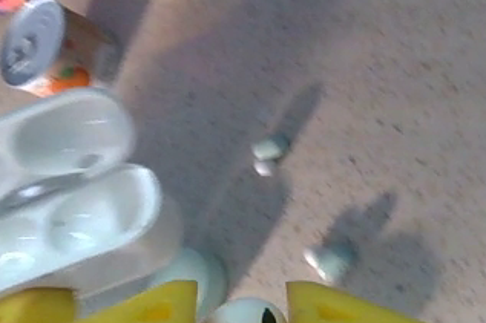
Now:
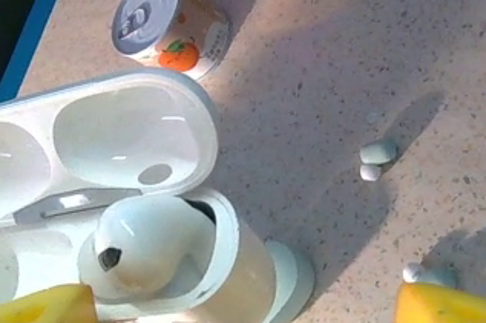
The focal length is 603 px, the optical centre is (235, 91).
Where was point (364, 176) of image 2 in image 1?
[260, 172]
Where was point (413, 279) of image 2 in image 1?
[315, 260]
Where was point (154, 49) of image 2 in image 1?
[45, 78]
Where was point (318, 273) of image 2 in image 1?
[228, 272]
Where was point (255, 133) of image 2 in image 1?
[154, 147]
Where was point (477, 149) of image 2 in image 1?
[358, 130]
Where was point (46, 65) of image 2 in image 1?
out of view
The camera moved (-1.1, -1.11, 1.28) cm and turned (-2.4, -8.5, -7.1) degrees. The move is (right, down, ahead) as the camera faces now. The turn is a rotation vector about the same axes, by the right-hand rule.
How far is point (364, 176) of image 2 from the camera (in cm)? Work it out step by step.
In image 1: (260, 172)
Lens distortion: small
With the camera's turn undone = (260, 172) rotated by (2.4, 8.5, 7.1) degrees = (341, 156)
Shift in x = 341 − 364 = -23 px
Pixels from centre = 341 − 235 = 106 px
Depth = (focal length × move right − pixels from centre × move ahead) / shift = (603 × (-1.1) − 106 × 1.28) / (-23) = (-663.3 − 135.68) / (-23) = -798.98 / (-23) = 34.7 cm
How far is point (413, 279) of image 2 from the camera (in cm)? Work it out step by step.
In image 1: (315, 260)
Lens distortion: small
With the camera's turn undone = (315, 260) rotated by (2.4, 8.5, 7.1) degrees = (386, 252)
Shift in x = 386 − 413 = -27 px
Pixels from centre = 386 − 235 = 151 px
Depth = (focal length × move right − pixels from centre × move ahead) / shift = (603 × (-1.1) − 151 × 1.28) / (-27) = (-663.3 − 193.28) / (-27) = -856.58 / (-27) = 31.7 cm
